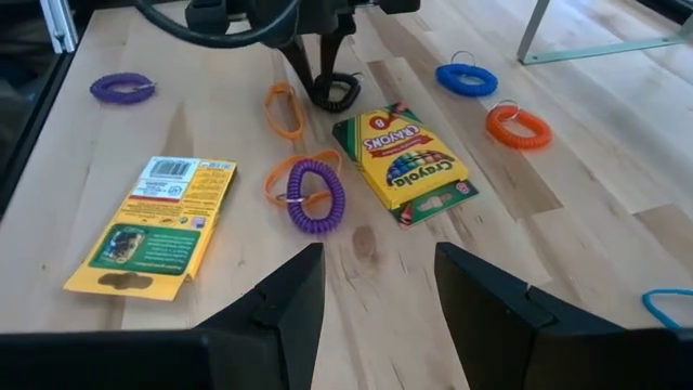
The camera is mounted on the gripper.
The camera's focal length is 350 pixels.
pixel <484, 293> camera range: 0.074 m.
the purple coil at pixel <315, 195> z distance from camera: 0.260 m.
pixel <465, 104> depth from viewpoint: 0.337 m.
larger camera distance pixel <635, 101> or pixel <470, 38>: Pixel <470, 38>.
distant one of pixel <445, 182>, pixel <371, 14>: Pixel <371, 14>.
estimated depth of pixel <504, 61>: 0.386 m.
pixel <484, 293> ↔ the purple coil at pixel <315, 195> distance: 0.195 m.
